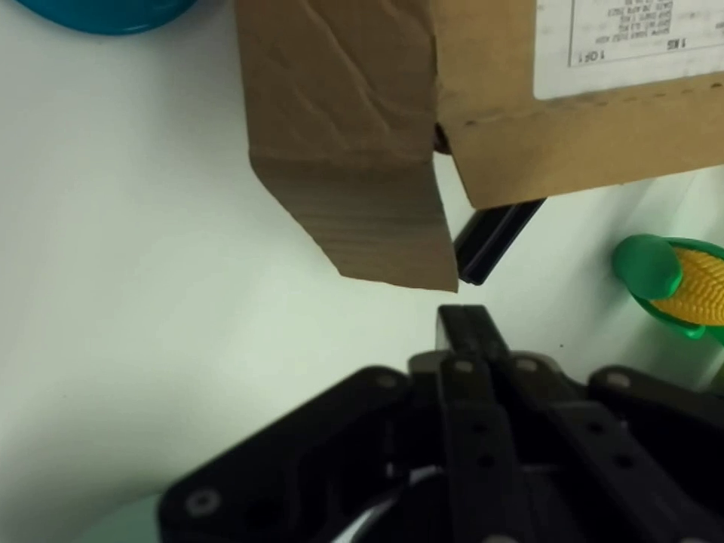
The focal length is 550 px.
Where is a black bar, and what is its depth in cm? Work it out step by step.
Location: (498, 241)
Edges: (472, 216), (510, 244)
Span in the image = sqrt((510 - 472)**2 + (244 - 216)**2) = 47 px
Real span ~ 2.6 cm
Distance from the camera = focal length * real span / span in the image = 550 * 2.6 / 47 = 30.4 cm
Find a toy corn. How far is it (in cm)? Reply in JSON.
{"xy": [707, 289], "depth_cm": 27.9}
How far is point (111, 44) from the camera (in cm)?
23.3
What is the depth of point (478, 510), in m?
0.08
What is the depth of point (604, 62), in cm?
15.8
